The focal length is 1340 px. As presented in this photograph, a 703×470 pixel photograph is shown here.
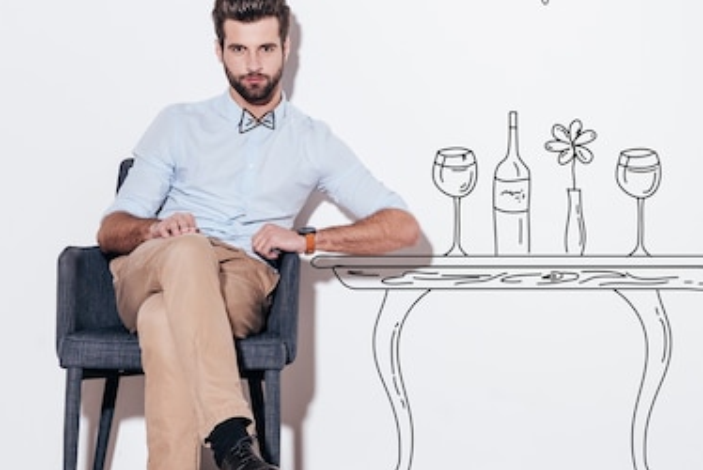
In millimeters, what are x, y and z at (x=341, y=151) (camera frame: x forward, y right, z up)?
(3468, -27, 216)

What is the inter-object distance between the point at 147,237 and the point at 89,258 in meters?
0.17

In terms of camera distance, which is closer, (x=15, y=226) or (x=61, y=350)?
(x=61, y=350)

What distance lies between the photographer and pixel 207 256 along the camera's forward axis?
2872mm

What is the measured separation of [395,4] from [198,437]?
1450 millimetres

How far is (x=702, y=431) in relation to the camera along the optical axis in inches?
147

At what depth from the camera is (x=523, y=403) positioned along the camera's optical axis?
3.73m

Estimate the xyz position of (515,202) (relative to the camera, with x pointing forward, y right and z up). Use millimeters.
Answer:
(3734, 458, 92)

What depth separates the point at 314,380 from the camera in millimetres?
3724

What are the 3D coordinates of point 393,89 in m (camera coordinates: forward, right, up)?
(3.71, 0.12, 0.40)

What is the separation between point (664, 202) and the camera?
3.74m

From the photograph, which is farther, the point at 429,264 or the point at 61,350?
the point at 429,264

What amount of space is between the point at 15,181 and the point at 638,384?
71.2 inches

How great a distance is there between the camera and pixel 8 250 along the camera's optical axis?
3.69 meters

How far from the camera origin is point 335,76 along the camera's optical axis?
370 centimetres

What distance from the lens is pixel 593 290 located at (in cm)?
374

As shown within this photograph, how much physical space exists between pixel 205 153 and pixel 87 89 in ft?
1.65

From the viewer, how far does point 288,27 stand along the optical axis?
3.47 metres

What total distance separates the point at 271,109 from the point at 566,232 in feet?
2.99

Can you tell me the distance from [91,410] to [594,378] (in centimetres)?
140
